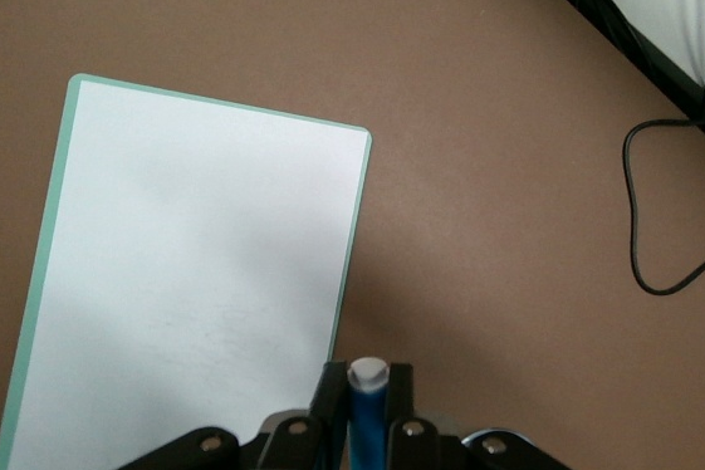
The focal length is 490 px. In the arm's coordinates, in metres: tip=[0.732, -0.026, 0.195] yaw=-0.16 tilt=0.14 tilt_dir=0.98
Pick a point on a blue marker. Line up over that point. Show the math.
Blue marker: pixel (368, 422)
Where the gripper would land: (370, 395)
Gap right in the picture ≈ -0.001 m
Gap up in the picture ≈ -0.003 m
Picture right, in the arm's axes = (cos(yaw), sin(yaw)) = (cos(-0.16), sin(-0.16)) = (0.987, -0.159)
Picture up, in the arm's axes = (-sin(yaw), cos(yaw)) = (0.159, 0.987)
Move = gap right × picture right + gap up × picture up = -0.001 × (0.987, -0.159) + (-0.003) × (0.159, 0.987) = (-0.001, -0.003) m
Goal = tip + move = (0.732, -0.026) + (-0.001, -0.003) = (0.731, -0.029) m
Length of the move = √((-0.001)² + (-0.003)²) = 0.003 m
Lined up before the move (within 0.02 m)? 0.003 < 0.02, so yes
